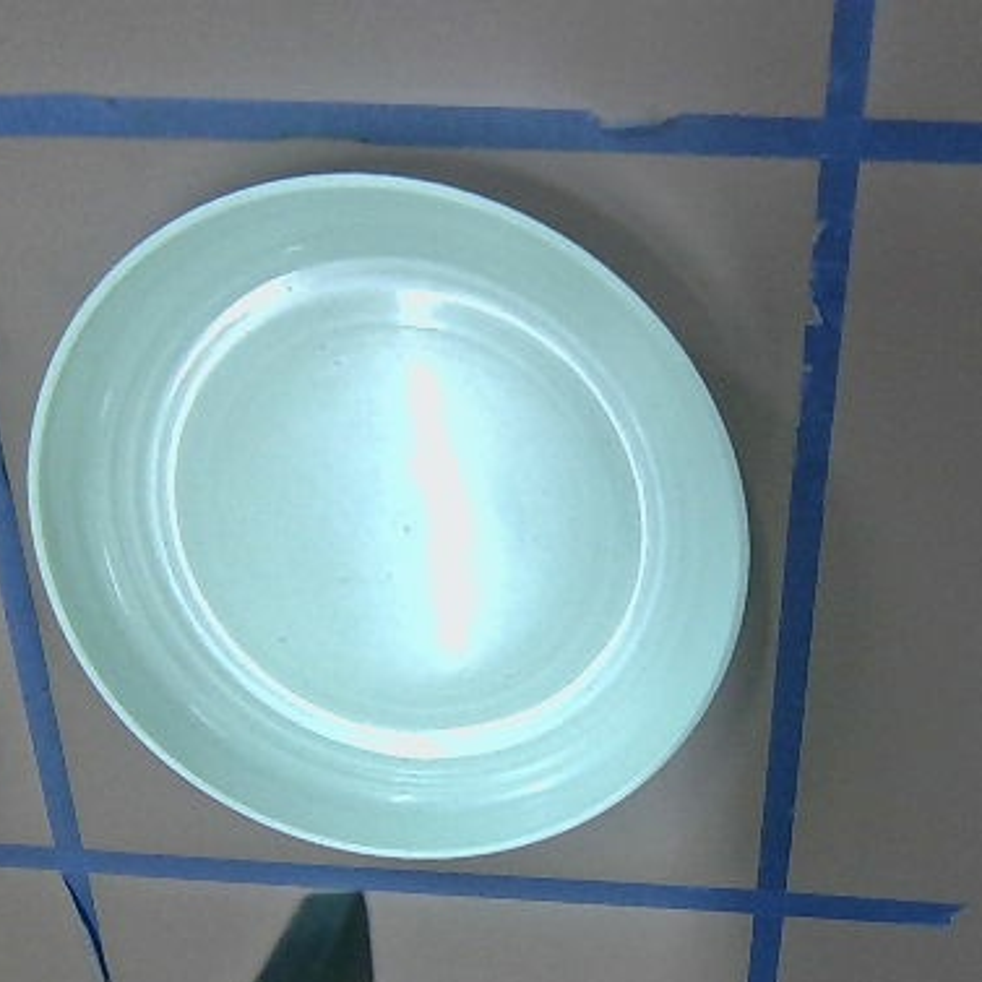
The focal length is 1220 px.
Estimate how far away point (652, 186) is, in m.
0.311
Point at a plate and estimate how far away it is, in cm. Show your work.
Position in the image: (392, 509)
Edge pixels: (32, 515), (743, 515)
Span in the image = 743 - 32 = 711 px
Physical span ≈ 19.4 cm
Depth = focal length * physical span / span in the image = 1220 * 19.4 / 711 = 33.3 cm
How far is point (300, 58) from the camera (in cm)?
30.4
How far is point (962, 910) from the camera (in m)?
0.399
